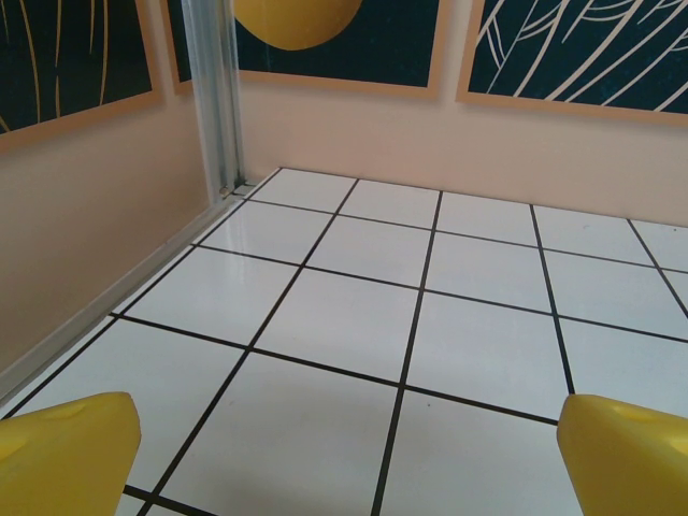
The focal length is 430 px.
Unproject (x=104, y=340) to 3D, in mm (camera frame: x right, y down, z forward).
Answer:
(-155, 52, 275)

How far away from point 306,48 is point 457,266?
28.6cm

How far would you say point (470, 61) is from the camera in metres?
0.422

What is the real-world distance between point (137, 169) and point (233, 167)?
0.152 metres

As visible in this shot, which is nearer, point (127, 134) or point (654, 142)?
point (127, 134)

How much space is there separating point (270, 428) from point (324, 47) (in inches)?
15.35

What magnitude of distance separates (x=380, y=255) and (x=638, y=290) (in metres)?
0.213

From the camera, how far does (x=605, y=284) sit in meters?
0.351

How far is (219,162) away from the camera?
525 mm

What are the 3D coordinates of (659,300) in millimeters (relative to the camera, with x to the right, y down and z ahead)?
(253, 32, 335)

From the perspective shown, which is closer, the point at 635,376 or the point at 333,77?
the point at 635,376

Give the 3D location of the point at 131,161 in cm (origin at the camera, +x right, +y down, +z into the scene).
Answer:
(-19.7, -9.2, 39.6)

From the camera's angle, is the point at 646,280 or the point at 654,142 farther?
the point at 654,142

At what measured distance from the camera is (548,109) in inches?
16.68

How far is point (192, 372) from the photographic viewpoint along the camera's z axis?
0.256 metres

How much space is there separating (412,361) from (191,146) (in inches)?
14.29

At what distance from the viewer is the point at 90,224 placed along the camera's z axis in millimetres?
358

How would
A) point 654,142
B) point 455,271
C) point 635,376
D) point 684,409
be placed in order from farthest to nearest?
1. point 654,142
2. point 455,271
3. point 635,376
4. point 684,409

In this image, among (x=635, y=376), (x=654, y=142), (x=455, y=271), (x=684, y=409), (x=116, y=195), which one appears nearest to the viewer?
(x=684, y=409)

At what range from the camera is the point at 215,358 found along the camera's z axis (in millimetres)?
267

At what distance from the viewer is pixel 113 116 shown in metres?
0.368

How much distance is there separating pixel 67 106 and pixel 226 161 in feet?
0.713

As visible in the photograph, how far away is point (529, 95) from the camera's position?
42.2 cm
